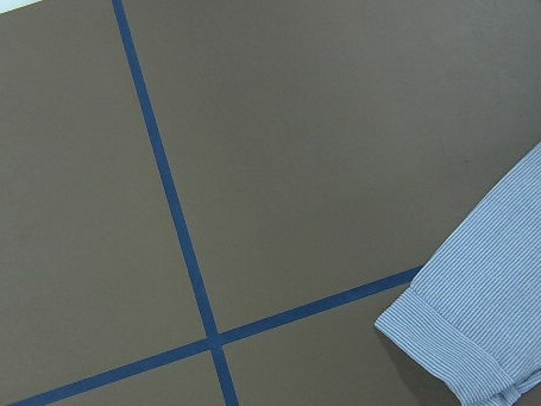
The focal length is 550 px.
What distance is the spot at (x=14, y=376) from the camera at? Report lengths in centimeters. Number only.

45.2

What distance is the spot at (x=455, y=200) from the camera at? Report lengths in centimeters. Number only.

48.3

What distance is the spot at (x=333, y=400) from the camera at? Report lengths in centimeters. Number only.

42.9

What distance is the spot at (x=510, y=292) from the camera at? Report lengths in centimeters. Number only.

44.6

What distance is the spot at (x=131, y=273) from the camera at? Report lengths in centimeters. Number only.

47.9

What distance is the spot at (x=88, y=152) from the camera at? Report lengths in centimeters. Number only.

52.5

